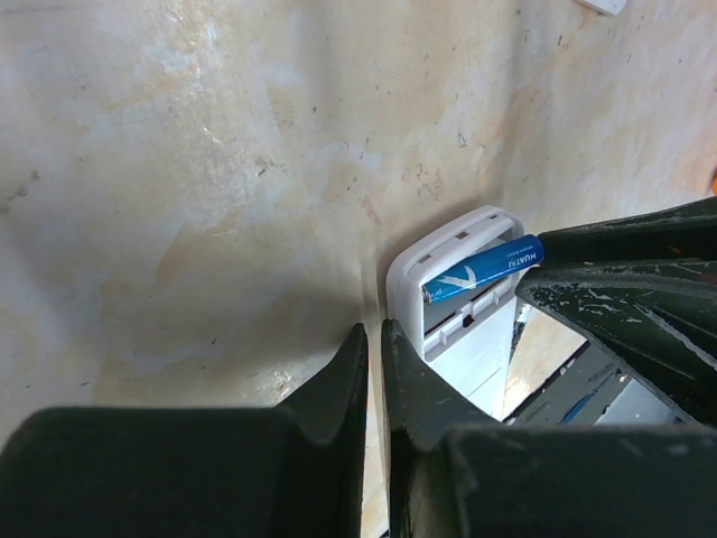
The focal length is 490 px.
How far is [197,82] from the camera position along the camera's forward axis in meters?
0.090

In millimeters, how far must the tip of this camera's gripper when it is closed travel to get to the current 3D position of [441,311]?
23

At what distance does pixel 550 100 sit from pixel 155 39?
13.8cm

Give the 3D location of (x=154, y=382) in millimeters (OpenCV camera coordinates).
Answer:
(-46, 26, 110)

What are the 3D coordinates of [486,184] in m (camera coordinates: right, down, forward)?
(0.044, -0.029, 0.166)

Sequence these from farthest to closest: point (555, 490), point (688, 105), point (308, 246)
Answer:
point (688, 105) > point (308, 246) > point (555, 490)

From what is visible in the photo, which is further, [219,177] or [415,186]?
[415,186]

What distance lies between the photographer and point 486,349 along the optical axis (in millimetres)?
178

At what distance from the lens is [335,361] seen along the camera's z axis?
4.40 inches

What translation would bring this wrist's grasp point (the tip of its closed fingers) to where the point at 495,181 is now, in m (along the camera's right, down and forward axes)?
(0.043, -0.050, 0.019)

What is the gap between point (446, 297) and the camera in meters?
0.150

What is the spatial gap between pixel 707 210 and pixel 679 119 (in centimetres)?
16.5

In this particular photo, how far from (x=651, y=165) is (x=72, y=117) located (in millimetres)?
285

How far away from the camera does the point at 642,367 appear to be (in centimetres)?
15.2

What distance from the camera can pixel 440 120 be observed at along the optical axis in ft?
0.450

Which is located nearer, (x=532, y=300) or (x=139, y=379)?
(x=139, y=379)

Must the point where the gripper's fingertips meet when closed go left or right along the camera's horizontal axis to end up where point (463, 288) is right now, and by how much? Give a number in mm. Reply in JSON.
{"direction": "right", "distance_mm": 27}

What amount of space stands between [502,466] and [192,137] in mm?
84

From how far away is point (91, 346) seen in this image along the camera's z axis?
0.097 meters

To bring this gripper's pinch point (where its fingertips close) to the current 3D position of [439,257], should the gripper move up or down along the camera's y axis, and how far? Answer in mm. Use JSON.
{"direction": "up", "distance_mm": 23}

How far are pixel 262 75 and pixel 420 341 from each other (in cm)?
8.9

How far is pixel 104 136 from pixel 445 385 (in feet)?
0.253

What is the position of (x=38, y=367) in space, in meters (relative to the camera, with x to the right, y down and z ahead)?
(-0.060, 0.018, 0.092)

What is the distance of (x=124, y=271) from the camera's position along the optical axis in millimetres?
96

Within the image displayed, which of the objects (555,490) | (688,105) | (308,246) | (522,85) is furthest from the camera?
(688,105)

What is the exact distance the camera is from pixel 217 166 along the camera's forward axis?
0.099m
